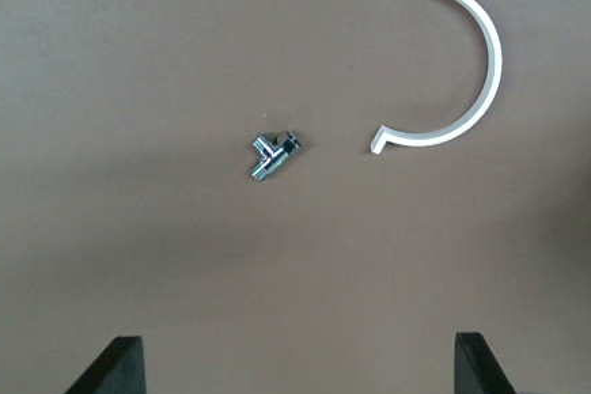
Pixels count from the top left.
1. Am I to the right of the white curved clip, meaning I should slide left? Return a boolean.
False
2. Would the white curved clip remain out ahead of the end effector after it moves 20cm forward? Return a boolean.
True
